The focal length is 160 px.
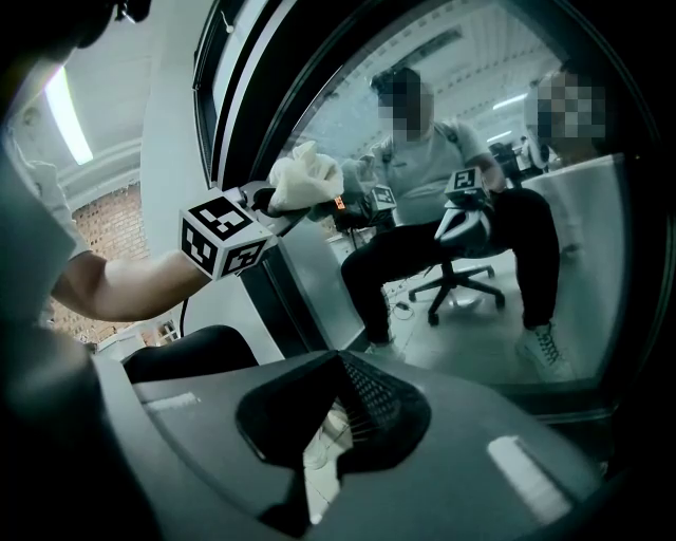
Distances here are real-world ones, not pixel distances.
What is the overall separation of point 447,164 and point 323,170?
1.948ft

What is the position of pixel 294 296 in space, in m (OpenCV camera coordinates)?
(-0.183, 0.110, 0.642)

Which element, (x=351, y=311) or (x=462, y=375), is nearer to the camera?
(x=462, y=375)

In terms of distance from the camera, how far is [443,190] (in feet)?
1.64

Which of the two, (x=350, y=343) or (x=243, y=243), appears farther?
(x=350, y=343)

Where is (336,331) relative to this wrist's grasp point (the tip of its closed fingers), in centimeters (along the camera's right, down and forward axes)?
(-0.2, 23.7, 61.6)

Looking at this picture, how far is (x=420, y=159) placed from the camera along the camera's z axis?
20.78 inches

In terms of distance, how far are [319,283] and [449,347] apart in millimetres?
647

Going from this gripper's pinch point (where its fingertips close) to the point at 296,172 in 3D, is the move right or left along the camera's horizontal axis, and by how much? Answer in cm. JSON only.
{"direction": "left", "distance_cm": 4.3}

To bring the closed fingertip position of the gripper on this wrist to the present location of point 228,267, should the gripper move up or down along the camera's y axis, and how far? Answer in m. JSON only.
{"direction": "up", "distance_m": 0.055}

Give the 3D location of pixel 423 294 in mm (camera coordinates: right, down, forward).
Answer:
(584, 168, 1012)

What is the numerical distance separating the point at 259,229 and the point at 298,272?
51.3 cm

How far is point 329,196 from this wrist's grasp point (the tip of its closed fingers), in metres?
0.18

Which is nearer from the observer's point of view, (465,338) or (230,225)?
(230,225)

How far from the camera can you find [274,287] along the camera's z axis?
602mm

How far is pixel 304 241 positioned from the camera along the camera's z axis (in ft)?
2.32

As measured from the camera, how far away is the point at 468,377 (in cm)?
39.6

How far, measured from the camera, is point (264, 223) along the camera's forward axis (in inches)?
8.44

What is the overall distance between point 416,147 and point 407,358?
0.91 metres

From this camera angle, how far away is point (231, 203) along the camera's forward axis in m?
0.15

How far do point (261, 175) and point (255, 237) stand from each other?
1.458ft

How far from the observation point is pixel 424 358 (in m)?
0.58

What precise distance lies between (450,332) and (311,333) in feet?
2.14

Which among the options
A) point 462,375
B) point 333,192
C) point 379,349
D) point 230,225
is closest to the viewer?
point 230,225

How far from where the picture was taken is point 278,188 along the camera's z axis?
7.73 inches

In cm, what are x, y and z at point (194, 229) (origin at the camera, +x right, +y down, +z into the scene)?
(-13.6, -3.8, 11.9)

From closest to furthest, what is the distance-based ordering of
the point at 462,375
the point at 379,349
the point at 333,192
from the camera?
1. the point at 333,192
2. the point at 462,375
3. the point at 379,349
